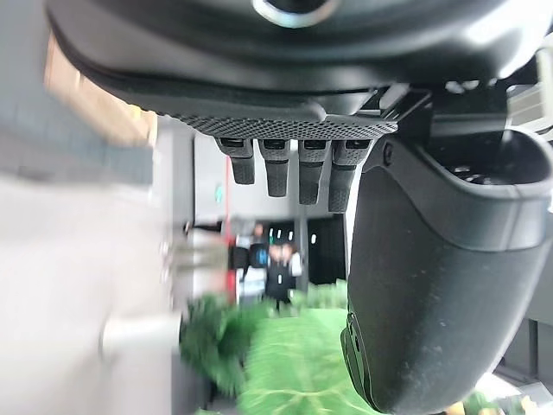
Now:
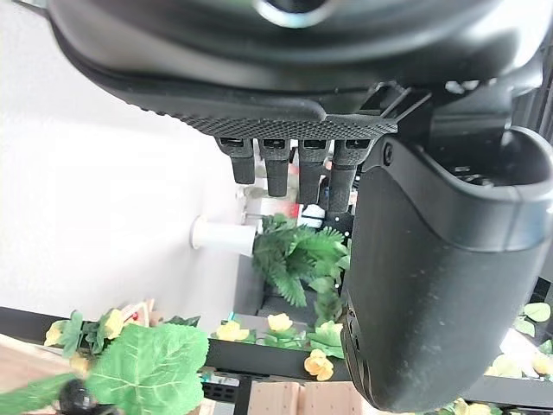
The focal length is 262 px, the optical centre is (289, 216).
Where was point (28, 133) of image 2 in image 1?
out of view
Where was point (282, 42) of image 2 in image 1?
on the gripper
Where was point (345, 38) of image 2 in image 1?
on the gripper
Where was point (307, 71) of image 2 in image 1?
on the gripper
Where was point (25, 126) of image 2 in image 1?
out of view
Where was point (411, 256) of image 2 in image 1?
on the gripper
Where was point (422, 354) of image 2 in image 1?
on the gripper
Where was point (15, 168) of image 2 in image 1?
out of view
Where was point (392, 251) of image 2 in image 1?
on the gripper
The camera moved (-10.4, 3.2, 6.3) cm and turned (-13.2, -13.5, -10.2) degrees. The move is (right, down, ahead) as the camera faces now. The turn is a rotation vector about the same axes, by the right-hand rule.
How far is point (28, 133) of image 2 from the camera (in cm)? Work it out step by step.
Same point in image 1: out of view, so can't triangulate
Depth: about 69.9 cm
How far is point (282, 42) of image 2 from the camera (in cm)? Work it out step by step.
Same point in image 1: it moves with the camera, so can't triangulate
Depth: about 4.4 cm
